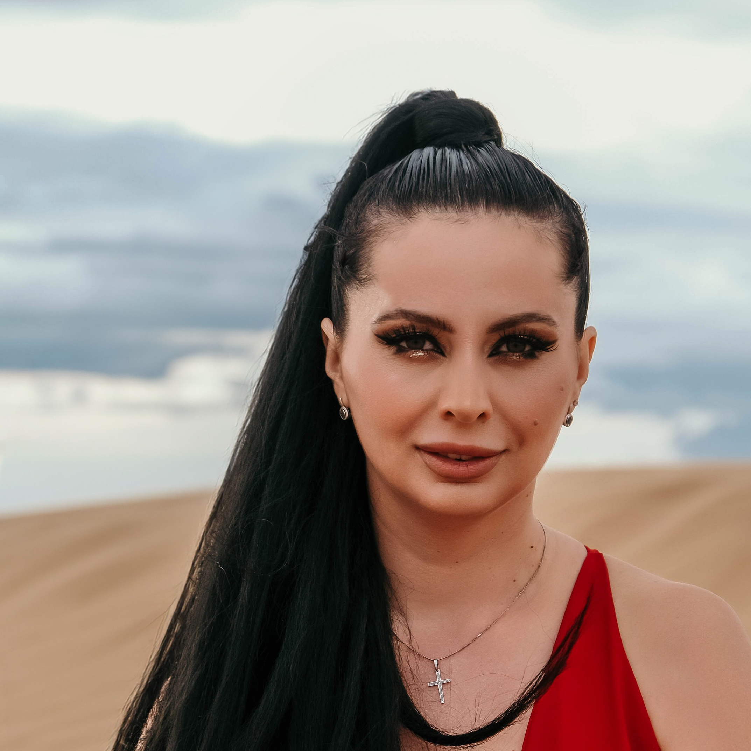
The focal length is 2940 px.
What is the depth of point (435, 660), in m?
1.806
